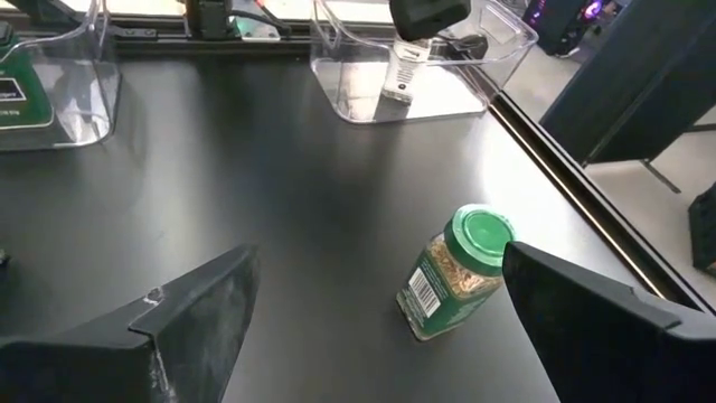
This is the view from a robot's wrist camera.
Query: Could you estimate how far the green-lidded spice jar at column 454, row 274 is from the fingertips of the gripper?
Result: about 118 mm
